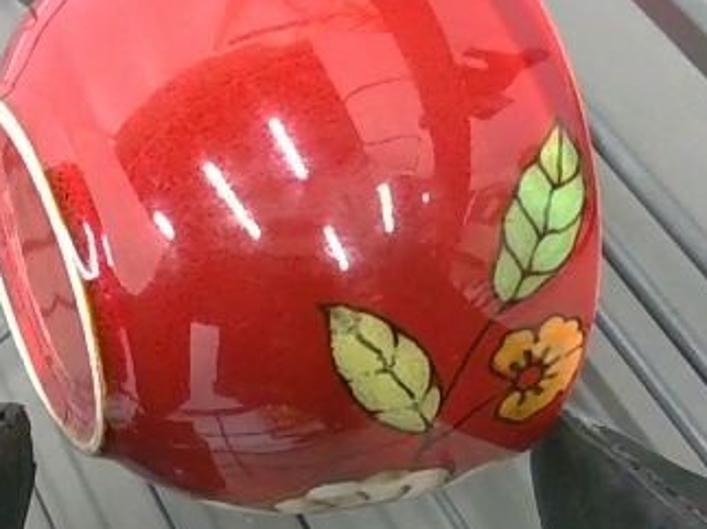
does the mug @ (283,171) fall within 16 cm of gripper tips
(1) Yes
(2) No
(1) Yes
